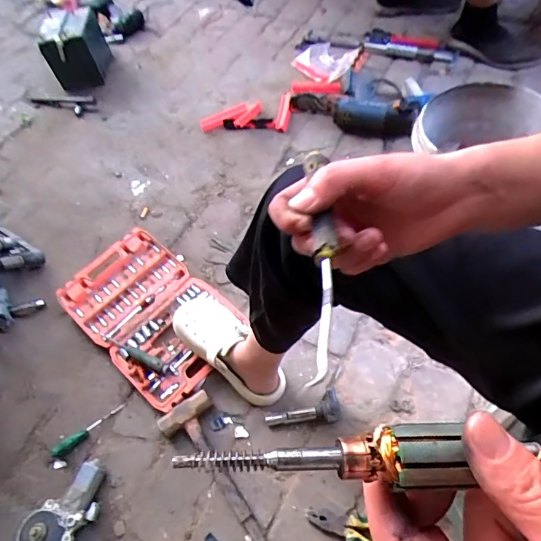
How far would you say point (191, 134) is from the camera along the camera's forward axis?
1.28 metres

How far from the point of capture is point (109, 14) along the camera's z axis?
1.76 m

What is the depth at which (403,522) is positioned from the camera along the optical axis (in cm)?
16.3

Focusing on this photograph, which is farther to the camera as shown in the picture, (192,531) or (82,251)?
(82,251)

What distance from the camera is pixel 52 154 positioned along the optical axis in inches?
51.94

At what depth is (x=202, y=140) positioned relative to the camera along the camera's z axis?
125.9 centimetres

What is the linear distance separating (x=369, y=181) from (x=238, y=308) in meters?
0.70

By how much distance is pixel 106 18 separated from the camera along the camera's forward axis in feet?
5.43

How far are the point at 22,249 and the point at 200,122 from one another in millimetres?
595

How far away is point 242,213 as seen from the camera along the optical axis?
43.82 inches

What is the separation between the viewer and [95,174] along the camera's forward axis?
1.25 metres

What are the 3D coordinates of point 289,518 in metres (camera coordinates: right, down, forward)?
(0.032, 0.408, 0.719)

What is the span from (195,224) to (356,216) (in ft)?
2.80

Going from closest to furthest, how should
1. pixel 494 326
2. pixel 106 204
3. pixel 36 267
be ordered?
1. pixel 494 326
2. pixel 36 267
3. pixel 106 204

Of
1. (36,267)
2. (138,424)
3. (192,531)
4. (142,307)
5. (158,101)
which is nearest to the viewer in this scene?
(192,531)

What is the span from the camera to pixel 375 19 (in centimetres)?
153.4

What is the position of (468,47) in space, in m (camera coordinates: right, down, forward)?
(0.612, -0.691, 1.353)

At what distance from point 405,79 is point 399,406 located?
0.96 m

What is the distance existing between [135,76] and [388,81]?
0.88 m

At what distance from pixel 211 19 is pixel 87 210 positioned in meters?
0.99

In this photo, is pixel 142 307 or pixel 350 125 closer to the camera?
pixel 142 307

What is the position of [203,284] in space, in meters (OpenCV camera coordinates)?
(-0.150, 0.032, 0.973)

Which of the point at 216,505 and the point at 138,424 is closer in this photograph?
the point at 216,505
